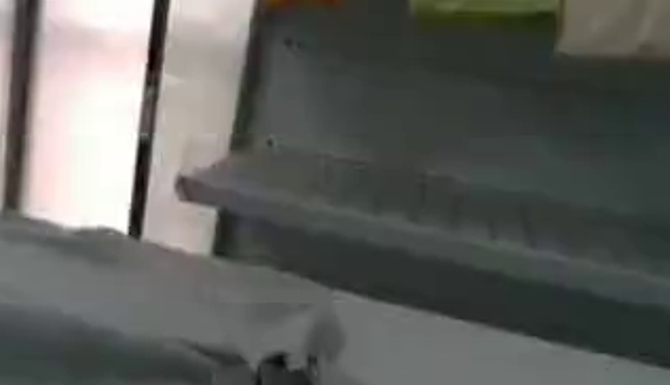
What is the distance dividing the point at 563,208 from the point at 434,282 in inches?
10.46

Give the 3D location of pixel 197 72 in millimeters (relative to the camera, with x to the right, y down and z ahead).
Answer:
(-301, -258, 1514)

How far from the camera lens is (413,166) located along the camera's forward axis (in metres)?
1.379

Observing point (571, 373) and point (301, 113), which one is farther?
point (301, 113)

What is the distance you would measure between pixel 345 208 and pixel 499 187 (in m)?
0.434

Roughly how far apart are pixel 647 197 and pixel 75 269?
1135 mm

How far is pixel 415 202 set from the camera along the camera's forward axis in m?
1.140

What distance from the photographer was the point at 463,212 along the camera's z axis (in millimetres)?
1131

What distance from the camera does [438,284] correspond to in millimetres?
1371

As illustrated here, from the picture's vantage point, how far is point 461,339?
456 millimetres

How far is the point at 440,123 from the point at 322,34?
280 mm

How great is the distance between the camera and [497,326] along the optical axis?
1.366 m

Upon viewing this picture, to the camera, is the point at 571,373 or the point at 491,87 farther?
the point at 491,87

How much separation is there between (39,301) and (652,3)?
0.831 metres

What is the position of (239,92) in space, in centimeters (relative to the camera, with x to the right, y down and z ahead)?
(-19.3, -19.9, 140.2)

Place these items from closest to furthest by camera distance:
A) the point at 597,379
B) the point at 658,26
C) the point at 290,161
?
1. the point at 597,379
2. the point at 658,26
3. the point at 290,161

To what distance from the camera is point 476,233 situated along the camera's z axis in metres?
1.020

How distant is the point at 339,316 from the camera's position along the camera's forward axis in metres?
0.452

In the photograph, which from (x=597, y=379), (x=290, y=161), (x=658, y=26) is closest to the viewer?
(x=597, y=379)

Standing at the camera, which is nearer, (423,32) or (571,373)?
(571,373)

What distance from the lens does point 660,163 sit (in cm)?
130.7

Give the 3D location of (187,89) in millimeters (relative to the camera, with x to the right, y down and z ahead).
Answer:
(-326, -223, 1518)

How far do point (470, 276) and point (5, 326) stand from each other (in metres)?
1.114
